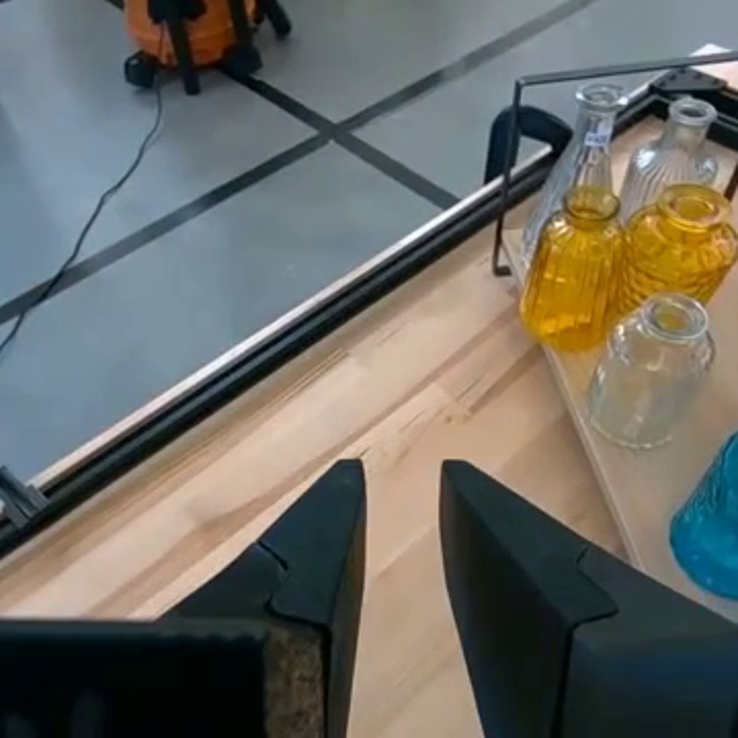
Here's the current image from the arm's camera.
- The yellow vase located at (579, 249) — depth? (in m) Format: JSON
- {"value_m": 0.426}
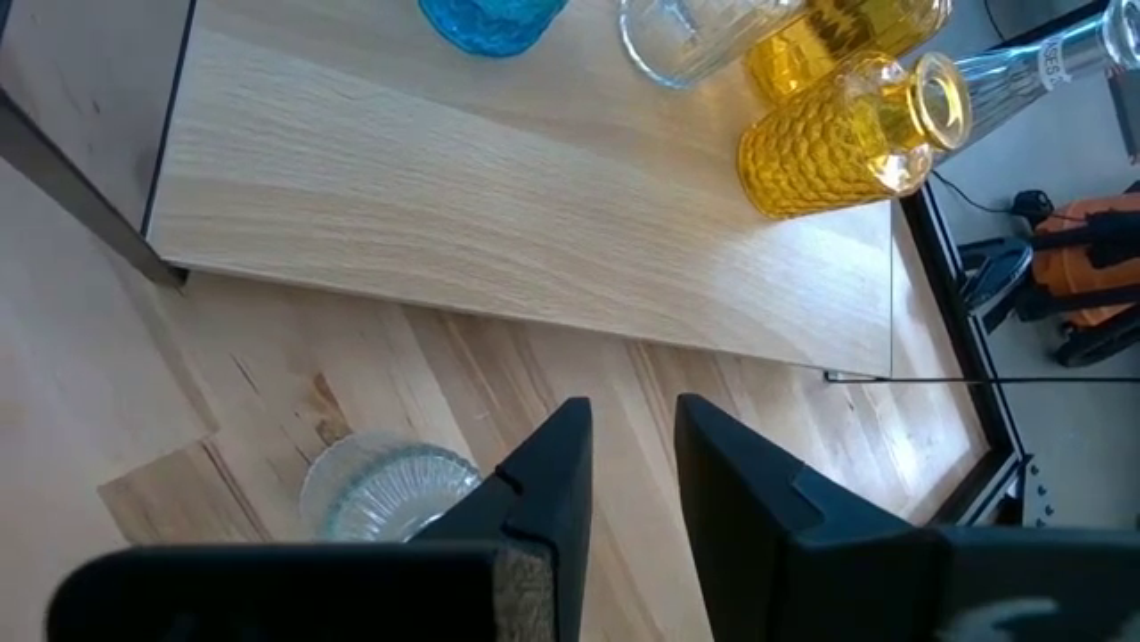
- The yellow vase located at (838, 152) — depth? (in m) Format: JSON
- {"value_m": 0.273}
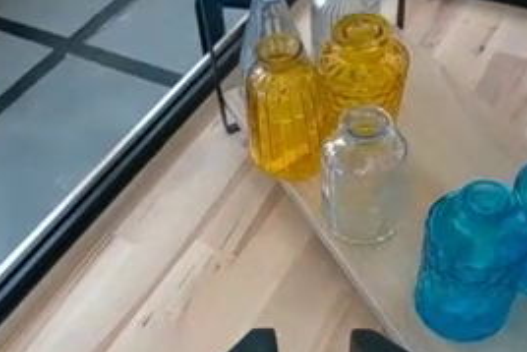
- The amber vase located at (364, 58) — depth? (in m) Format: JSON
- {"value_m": 0.472}
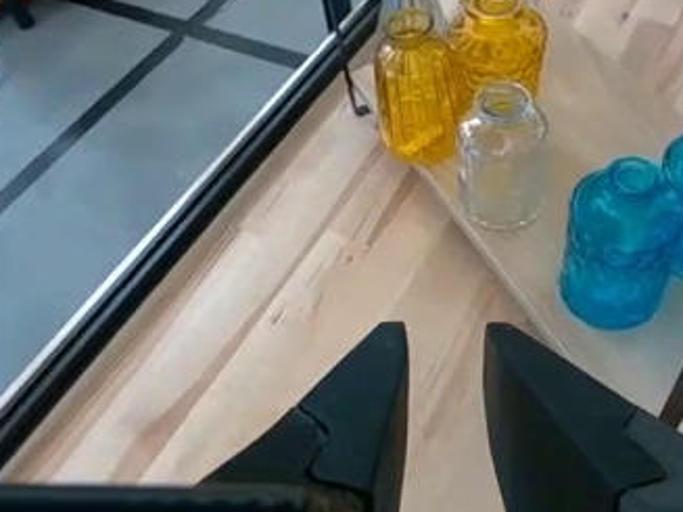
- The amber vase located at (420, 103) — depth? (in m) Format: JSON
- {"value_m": 0.490}
